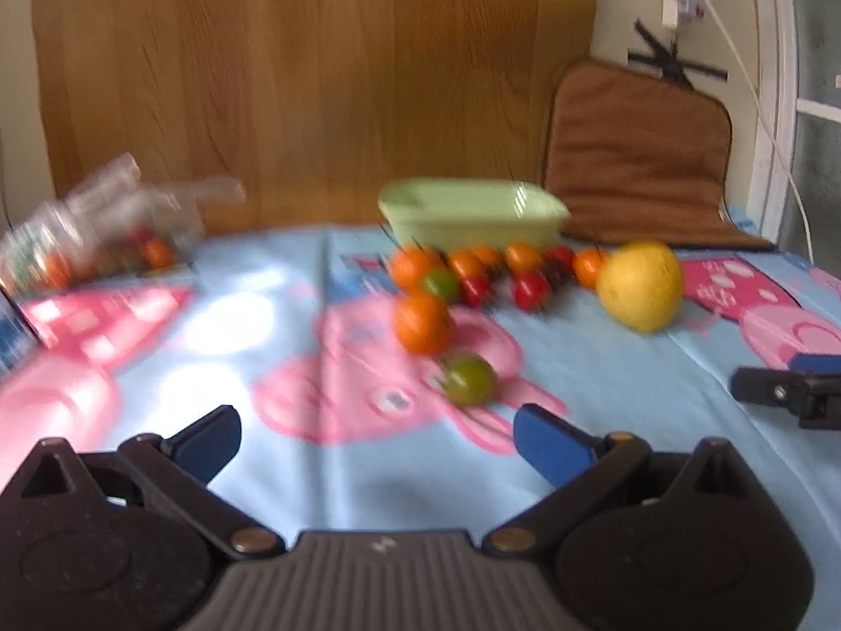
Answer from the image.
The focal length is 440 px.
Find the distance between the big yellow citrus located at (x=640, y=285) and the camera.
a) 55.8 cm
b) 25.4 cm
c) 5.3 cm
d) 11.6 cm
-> b
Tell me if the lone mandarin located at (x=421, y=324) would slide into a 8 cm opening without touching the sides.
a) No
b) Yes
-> b
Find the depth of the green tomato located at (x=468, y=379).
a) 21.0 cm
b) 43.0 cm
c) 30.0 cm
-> a
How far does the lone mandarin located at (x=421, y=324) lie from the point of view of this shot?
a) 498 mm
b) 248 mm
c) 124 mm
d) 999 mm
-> b
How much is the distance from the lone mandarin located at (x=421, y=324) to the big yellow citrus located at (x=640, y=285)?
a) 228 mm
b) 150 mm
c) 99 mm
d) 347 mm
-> b
